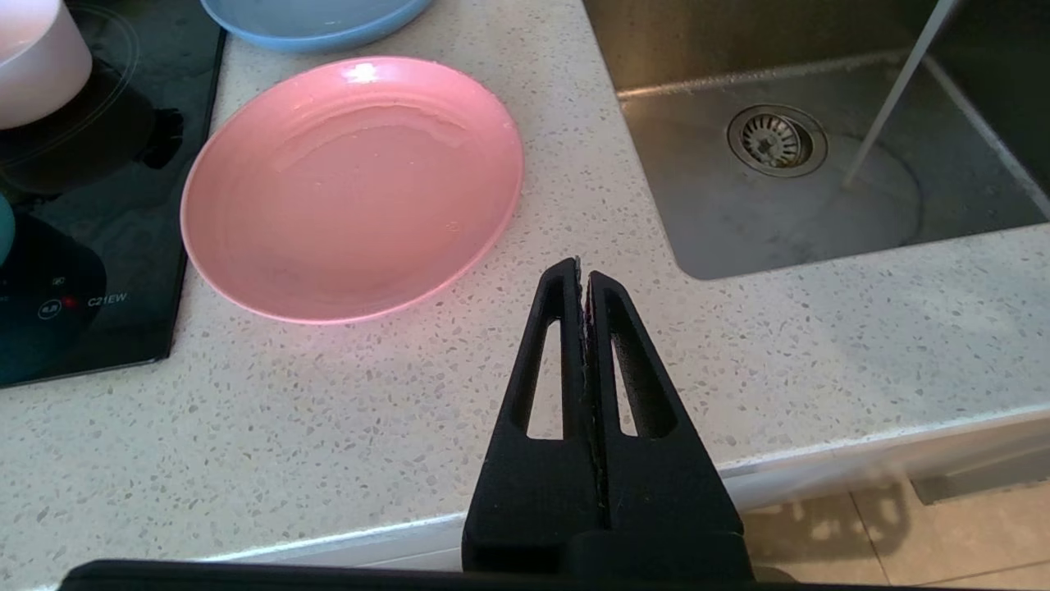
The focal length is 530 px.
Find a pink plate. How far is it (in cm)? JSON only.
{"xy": [352, 185], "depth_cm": 34.5}
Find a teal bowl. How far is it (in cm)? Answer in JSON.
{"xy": [5, 230], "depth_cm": 32.7}
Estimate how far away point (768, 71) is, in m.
0.677
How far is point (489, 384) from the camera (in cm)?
28.1
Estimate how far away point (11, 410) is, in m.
0.289
